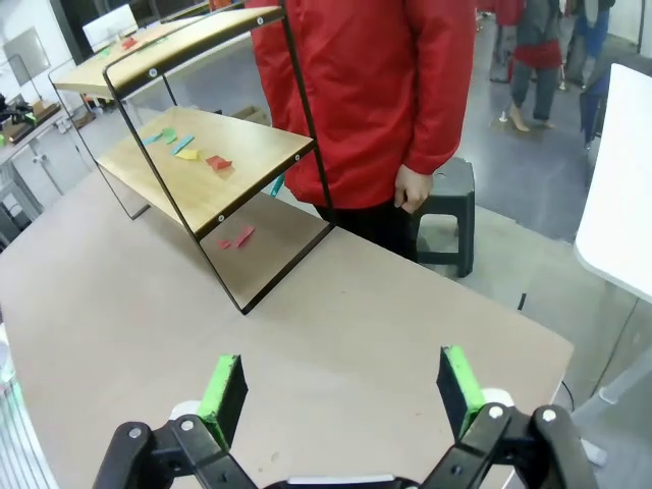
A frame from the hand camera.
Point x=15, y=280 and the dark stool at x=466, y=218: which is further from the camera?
The dark stool at x=466, y=218
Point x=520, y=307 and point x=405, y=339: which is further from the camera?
Point x=520, y=307
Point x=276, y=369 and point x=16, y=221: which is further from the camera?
Point x=16, y=221
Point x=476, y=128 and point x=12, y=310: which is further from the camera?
Point x=476, y=128
